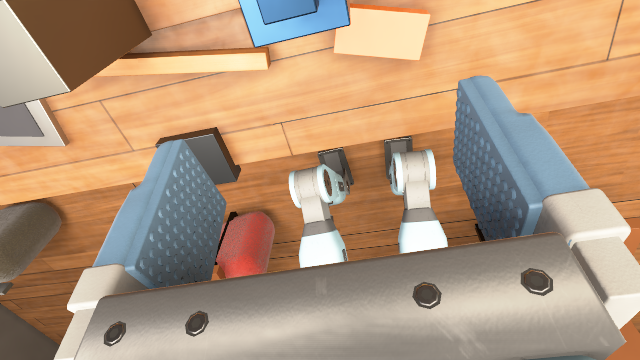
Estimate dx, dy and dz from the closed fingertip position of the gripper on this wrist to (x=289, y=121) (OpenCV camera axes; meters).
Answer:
(-0.061, -0.103, 0.548)

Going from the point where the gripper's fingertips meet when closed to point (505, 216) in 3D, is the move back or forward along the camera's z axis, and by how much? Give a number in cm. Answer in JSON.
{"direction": "back", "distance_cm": 4.3}

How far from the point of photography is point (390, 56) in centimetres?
56.0

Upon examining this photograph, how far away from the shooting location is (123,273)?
0.292 feet

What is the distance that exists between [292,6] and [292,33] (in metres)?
0.043

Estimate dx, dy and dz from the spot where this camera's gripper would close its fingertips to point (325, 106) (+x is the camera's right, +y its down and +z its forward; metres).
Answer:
(0.009, -0.127, 0.523)

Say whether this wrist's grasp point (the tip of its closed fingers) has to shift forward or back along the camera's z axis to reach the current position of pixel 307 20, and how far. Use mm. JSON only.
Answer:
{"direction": "forward", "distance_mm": 204}

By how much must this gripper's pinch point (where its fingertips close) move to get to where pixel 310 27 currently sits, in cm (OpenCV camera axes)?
(-1.1, -13.8, 20.8)

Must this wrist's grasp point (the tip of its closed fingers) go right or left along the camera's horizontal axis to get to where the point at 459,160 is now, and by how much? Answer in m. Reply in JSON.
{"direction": "right", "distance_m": 0.049}

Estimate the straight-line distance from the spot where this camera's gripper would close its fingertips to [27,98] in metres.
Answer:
0.448

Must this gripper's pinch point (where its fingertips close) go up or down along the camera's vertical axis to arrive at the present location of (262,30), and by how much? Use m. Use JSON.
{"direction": "up", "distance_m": 0.137}

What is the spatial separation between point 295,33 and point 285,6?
0.142 feet

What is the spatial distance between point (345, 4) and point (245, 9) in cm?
9.5

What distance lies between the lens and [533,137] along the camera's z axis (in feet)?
0.282

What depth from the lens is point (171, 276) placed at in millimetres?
104

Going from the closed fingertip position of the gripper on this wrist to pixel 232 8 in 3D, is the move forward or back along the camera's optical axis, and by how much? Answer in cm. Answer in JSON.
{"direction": "forward", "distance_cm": 40.4}

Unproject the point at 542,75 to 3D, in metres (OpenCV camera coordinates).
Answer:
(0.381, -0.179, 0.595)

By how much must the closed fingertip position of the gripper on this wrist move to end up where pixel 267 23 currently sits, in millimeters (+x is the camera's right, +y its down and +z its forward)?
(-49, -129, 180)

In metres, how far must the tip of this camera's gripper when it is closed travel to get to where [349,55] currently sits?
0.505

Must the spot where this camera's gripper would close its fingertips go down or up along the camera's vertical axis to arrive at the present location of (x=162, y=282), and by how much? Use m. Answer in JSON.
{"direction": "down", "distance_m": 0.040}
